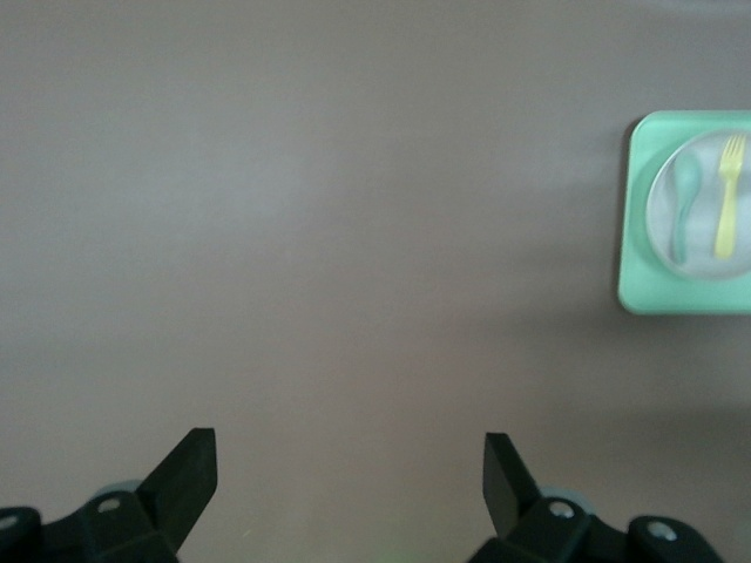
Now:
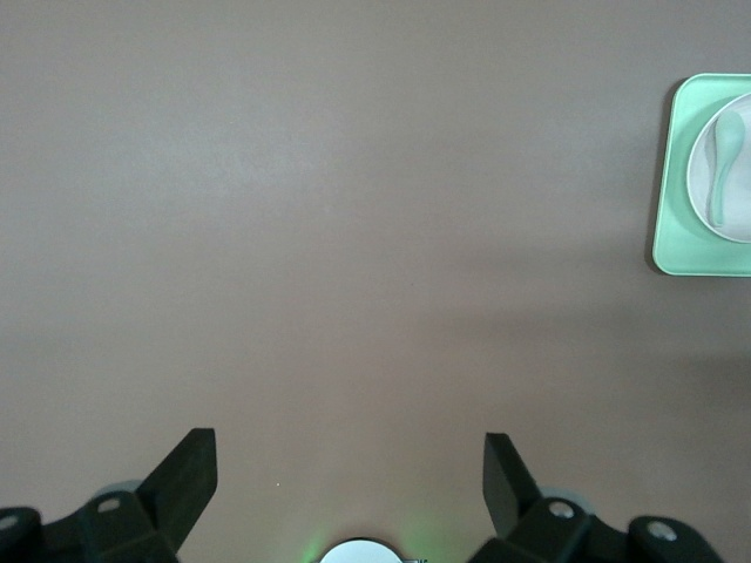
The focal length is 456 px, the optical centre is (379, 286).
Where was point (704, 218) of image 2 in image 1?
[667, 257]
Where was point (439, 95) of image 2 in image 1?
[396, 137]
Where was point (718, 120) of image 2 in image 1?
[675, 160]
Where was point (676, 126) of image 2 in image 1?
[635, 164]
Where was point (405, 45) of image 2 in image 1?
[360, 88]
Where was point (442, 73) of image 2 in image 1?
[399, 115]
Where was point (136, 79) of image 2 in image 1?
[89, 124]
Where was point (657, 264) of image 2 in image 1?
[624, 304]
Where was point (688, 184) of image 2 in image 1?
[649, 223]
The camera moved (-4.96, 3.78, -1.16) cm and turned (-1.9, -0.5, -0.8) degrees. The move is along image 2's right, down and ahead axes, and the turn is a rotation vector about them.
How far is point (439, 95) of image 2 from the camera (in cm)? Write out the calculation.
In image 1: (396, 137)
Lens distortion: small
With the camera's turn undone = (396, 137) rotated by (1.9, 0.5, 0.8) degrees = (402, 120)
Shift in x = 402 − 439 = -37 px
Pixels from centre = 402 − 379 = 23 px
Depth = (focal length × move right − pixels from centre × move ahead) ÷ shift = (456 × (-4.96) − 23 × (-1.16)) ÷ (-37) = (-2261.76 − (-26.68)) ÷ (-37) = -2235.08 ÷ (-37) = 60.4 cm
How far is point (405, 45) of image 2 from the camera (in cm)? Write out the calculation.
In image 1: (360, 88)
Lens distortion: small
With the camera's turn undone = (360, 88) rotated by (1.9, 0.5, 0.8) degrees = (367, 70)
Shift in x = 367 − 405 = -38 px
Pixels from centre = 367 − 379 = -12 px
Depth = (focal length × move right − pixels from centre × move ahead) ÷ shift = (456 × (-4.96) − (-12) × (-1.16)) ÷ (-38) = (-2261.76 − 13.92) ÷ (-38) = -2275.68 ÷ (-38) = 59.9 cm
